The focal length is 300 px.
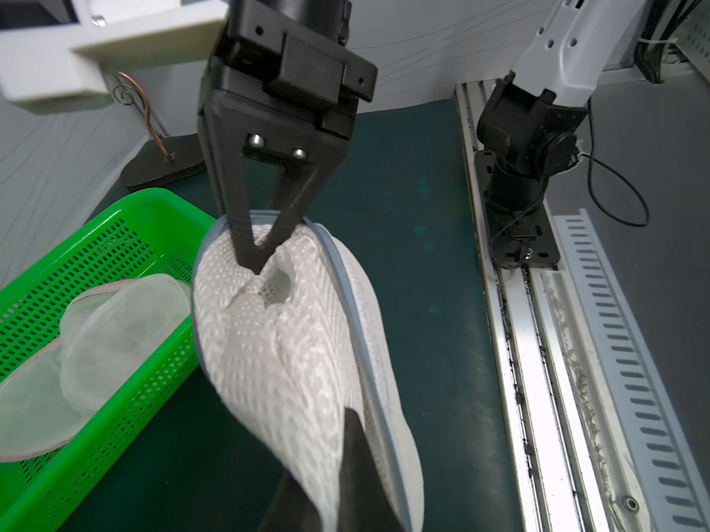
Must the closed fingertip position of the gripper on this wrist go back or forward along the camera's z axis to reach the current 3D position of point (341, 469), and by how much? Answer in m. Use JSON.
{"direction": "back", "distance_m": 0.029}

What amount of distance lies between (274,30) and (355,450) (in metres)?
0.131

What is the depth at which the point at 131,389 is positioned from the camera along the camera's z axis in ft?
0.827

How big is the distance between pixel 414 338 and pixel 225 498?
0.782 feet

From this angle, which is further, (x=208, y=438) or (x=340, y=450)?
(x=208, y=438)

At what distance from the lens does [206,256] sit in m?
0.117

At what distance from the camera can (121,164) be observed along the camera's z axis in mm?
651

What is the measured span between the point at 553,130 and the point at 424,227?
0.562 ft

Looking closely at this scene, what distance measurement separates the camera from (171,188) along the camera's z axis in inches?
22.22

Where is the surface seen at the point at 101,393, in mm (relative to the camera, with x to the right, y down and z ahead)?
(-270, 127, 301)

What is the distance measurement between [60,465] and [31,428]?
144mm

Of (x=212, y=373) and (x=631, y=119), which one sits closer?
(x=212, y=373)

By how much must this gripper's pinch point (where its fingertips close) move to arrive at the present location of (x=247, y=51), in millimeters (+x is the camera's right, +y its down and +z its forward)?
(-33, -124, 11)

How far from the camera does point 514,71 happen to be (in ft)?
0.986

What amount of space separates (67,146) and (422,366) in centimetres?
74.6

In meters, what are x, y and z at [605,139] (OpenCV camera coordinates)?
(0.365, -0.174, 0.461)

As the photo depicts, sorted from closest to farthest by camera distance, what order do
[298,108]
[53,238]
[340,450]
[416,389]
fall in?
[340,450] → [298,108] → [416,389] → [53,238]

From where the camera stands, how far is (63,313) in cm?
37.9

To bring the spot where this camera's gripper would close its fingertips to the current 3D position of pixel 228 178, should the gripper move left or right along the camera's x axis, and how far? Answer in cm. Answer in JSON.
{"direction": "left", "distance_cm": 4.5}

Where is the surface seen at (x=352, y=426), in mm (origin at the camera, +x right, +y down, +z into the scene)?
(-1, 37, 76)

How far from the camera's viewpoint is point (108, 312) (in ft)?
1.178

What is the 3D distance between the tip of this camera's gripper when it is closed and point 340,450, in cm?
2.8

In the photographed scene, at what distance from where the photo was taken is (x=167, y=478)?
0.964 ft

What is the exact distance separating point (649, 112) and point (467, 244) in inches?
14.17

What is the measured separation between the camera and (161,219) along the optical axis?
0.422m

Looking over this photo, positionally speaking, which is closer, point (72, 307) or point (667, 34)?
point (72, 307)

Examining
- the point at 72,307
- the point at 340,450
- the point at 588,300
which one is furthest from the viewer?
the point at 72,307
